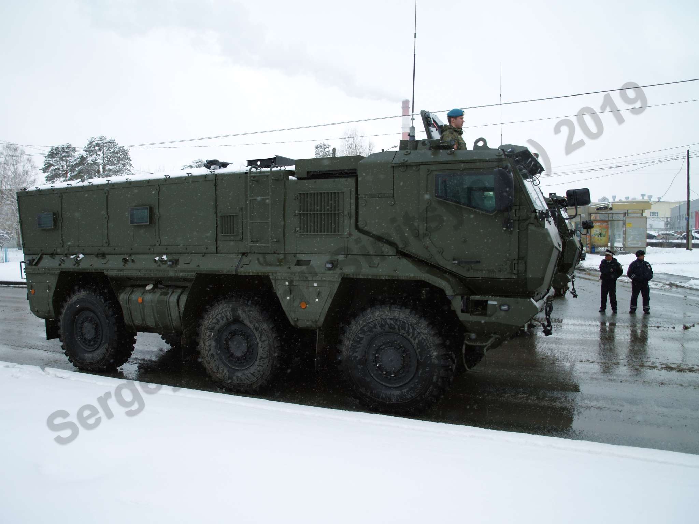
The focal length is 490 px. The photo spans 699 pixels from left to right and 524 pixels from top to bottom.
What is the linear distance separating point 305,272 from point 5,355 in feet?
19.3

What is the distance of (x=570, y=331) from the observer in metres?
9.77

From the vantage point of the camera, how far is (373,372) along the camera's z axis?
5.14m

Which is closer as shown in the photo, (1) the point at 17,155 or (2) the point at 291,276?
(2) the point at 291,276

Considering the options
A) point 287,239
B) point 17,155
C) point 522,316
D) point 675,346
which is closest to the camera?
point 522,316

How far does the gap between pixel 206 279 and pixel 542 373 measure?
15.6 ft

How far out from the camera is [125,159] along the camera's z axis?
38.0 meters

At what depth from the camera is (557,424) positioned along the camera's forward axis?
4973 millimetres

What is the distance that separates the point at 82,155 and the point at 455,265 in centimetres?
3822

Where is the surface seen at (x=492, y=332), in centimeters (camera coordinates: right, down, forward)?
(144, 71, 491)

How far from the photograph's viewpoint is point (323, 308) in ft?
17.6

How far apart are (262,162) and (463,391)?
3735 millimetres

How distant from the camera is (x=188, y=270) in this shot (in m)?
6.07

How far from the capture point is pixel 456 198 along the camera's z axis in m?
4.97

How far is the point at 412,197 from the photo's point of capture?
5148mm

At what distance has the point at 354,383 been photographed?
17.1 ft

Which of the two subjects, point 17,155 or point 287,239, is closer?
point 287,239

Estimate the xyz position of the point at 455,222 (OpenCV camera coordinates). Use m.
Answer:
(1.08, -0.40, 5.00)

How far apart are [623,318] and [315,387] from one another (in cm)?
844

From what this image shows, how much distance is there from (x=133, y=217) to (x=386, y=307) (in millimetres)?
3706

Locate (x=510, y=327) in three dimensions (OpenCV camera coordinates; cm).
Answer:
(159, 65, 481)

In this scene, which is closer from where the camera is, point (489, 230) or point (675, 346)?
point (489, 230)

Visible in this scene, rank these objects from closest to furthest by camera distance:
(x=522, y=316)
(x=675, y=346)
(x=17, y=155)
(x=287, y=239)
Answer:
(x=522, y=316) → (x=287, y=239) → (x=675, y=346) → (x=17, y=155)
